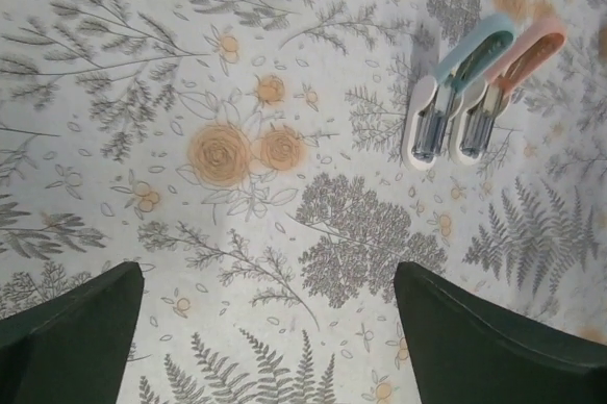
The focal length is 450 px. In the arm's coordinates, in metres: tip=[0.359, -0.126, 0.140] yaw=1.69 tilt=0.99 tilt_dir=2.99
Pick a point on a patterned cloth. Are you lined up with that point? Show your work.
Patterned cloth: at (178, 123)
Where the gripper would land if lowered straight down: (192, 253)
Gap right in the picture ≈ -0.010 m
Gap up in the picture ≈ 0.078 m
Picture right, in the arm's axes = (cos(yaw), sin(yaw)) = (cos(1.69), sin(1.69)) = (-0.119, 0.993)
Picture up, in the arm's axes = (-sin(yaw), cos(yaw)) = (-0.993, -0.119)
Move = gap right × picture right + gap up × picture up = -0.010 × (-0.119, 0.993) + 0.078 × (-0.993, -0.119) = (-0.076, -0.019) m
New position = tip + move = (0.359, -0.126) + (-0.076, -0.019) = (0.283, -0.145) m
Distance to move = √((-0.076)² + (-0.019)²) = 0.078 m
Lined up (within 0.02 m)? 0.078 ≥ 0.02, so no
